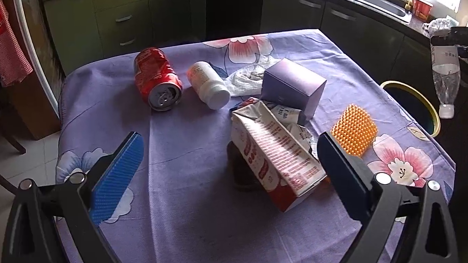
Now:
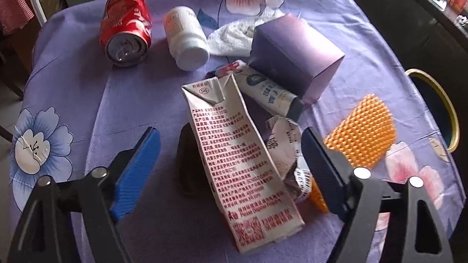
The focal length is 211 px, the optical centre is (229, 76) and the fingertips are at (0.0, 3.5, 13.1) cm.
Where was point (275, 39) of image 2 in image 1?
[278, 76]
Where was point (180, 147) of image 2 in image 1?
[230, 158]
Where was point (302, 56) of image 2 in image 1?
[299, 84]
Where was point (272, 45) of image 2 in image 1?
[277, 80]
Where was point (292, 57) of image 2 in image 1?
[293, 85]
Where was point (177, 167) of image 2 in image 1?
[230, 174]
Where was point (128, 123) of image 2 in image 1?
[178, 152]
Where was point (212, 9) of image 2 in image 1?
[219, 61]
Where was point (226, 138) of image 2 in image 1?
[268, 136]
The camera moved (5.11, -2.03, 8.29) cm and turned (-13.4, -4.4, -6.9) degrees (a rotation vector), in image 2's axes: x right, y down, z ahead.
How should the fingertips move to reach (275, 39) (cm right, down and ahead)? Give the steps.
Match in image 1: (278, 76)
Lens distortion: small
Without the rotation = (278, 76) rotated by (13.4, 4.4, 6.9) degrees = (300, 33)
Disparity in x = 300 - 275 = 25 px
Pixels from centre = 300 - 229 = 71 px
Depth = (focal length * move right - pixels from centre * move ahead) / disparity = (211 * 5.11 - 71 * 8.29) / 25 = (1078.21 - 588.59) / 25 = 489.62 / 25 = 19.6 cm
Right of the camera = (x - centre x) * depth / focal length = (275 - 229) * 19.6 / 211 = 4.3 cm
Down from the camera = (y - centre y) * depth / focal length = (39 - 76) * 19.6 / 211 = -3.4 cm
Offset = (right, down, depth) - fingertips = (4.3, -3.4, 19.6) - (0.0, 3.5, 13.1) = (4.3, -6.9, 6.5) cm
Is that point where the fingertips would close? no
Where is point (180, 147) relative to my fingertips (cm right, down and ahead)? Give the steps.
Match in image 1: (230, 158)
Lens distortion: small
Without the rotation = (230, 158) rotated by (13.4, 4.4, 6.9) degrees = (239, 106)
Disparity in x = 239 - 180 = 59 px
Pixels from centre = 239 - 229 = 10 px
Depth = (focal length * move right - pixels from centre * move ahead) / disparity = (211 * 5.11 - 10 * 8.29) / 59 = (1078.21 - 82.9) / 59 = 995.31 / 59 = 16.9 cm
Right of the camera ~ -4.2 cm
Down from the camera ~ 6.0 cm
Offset = (right, down, depth) - fingertips = (-4.2, 6.0, 16.9) - (0.0, 3.5, 13.1) = (-4.2, 2.5, 3.8) cm
Is that point where the fingertips would close? no
